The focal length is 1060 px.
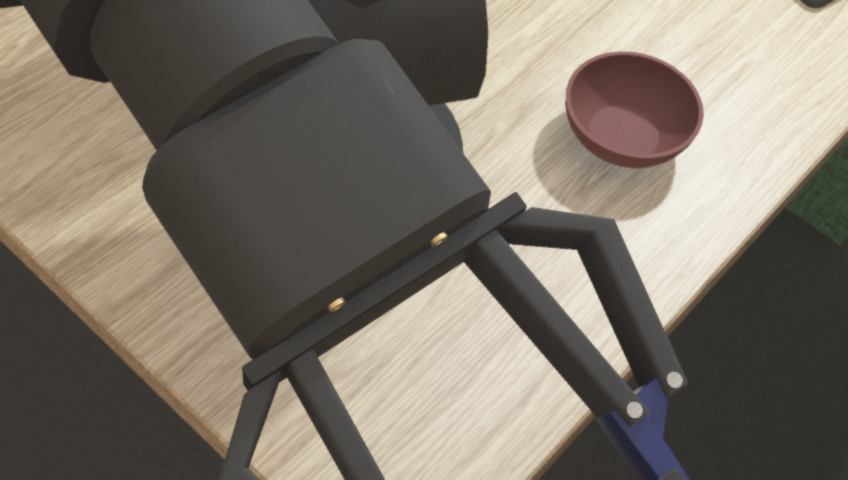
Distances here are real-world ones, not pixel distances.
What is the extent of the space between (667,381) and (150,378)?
0.37 meters

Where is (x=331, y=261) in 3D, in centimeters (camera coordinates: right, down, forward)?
(-2.4, 0.6, 28.0)

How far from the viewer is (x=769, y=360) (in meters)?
1.53

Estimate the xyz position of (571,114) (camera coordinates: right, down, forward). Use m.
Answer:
(0.092, -0.078, 0.660)

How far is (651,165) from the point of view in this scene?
65.7 cm

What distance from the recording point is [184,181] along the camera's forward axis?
283 millimetres

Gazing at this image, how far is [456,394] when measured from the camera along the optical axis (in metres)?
0.59

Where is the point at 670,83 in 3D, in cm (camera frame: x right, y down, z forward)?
(16.1, -10.2, 69.3)

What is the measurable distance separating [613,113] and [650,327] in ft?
1.37

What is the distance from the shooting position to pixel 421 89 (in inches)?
20.83

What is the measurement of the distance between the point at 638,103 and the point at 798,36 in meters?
0.15

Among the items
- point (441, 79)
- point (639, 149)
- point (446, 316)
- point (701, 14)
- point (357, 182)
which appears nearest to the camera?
point (357, 182)

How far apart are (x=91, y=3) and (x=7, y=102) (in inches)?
16.38

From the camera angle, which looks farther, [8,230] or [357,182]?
[8,230]

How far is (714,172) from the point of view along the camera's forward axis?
68.6 cm

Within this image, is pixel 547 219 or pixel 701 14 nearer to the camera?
pixel 547 219

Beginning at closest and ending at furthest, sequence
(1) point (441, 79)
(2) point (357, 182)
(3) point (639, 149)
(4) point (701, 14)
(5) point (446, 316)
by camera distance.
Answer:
1. (2) point (357, 182)
2. (1) point (441, 79)
3. (5) point (446, 316)
4. (3) point (639, 149)
5. (4) point (701, 14)

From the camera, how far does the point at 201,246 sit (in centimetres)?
28.3

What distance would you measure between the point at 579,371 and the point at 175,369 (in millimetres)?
337

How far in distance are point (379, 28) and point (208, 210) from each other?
0.24 m

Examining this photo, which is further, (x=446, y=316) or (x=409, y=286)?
(x=446, y=316)

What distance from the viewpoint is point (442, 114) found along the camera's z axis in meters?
0.65

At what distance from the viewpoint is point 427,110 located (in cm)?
30.4
